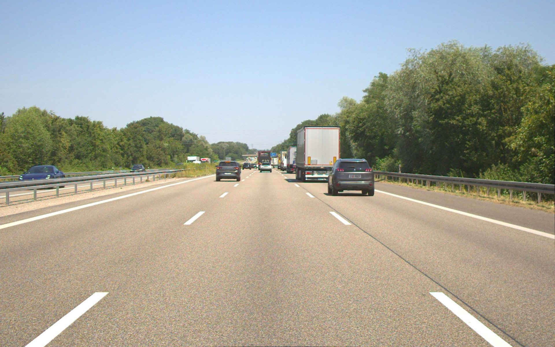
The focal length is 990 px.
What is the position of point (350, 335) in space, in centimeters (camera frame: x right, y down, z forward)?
(65, 144, 866)

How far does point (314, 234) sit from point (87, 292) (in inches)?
374

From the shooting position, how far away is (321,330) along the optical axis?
8.89 m

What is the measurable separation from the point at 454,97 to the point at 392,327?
5607 centimetres

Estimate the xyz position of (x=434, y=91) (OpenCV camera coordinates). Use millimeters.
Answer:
(11254, -5517, 70276)

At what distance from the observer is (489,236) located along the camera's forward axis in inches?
786

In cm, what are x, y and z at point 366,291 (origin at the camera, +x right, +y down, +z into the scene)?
(107, 142, 1163)

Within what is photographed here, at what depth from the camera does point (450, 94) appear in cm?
6632

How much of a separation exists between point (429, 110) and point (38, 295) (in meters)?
62.5

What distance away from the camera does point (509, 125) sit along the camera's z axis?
57.1 m

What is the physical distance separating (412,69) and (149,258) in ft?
198

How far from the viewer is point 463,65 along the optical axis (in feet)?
229

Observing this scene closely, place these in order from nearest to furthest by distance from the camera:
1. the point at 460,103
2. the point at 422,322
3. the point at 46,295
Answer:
1. the point at 422,322
2. the point at 46,295
3. the point at 460,103

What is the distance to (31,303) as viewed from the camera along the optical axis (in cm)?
1033

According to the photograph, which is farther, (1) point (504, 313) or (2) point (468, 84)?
(2) point (468, 84)

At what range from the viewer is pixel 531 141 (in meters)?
47.0

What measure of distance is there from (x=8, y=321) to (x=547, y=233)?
46.9 feet

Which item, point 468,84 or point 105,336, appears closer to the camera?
point 105,336

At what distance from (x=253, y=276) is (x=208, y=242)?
5.09 meters

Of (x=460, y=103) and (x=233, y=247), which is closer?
(x=233, y=247)

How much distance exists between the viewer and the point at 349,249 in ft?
54.9

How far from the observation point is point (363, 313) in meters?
9.91

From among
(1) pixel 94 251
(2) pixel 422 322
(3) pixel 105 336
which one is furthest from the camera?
(1) pixel 94 251
